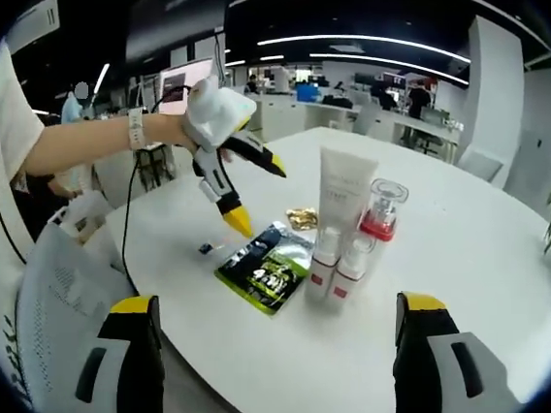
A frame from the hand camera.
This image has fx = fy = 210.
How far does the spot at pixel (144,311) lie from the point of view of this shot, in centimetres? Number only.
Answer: 7.6
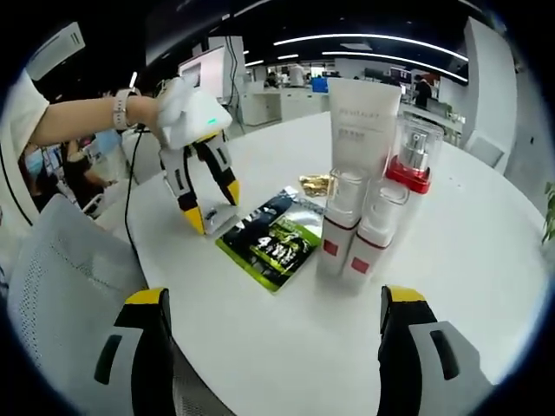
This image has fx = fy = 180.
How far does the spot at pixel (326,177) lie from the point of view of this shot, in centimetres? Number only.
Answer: 35.5
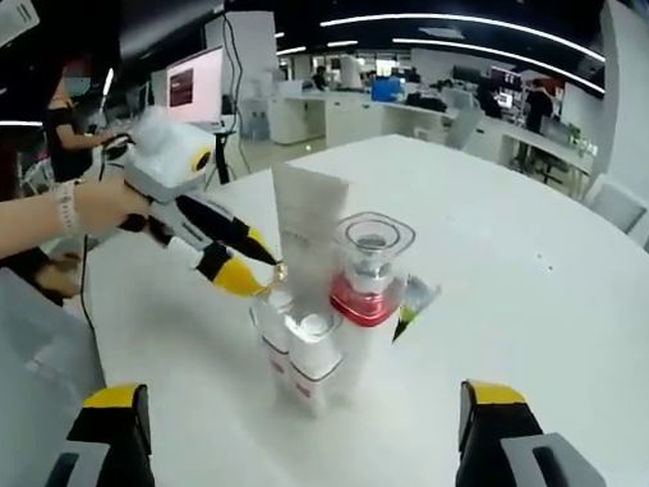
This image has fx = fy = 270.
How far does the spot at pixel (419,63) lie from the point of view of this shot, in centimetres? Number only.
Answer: 417.2
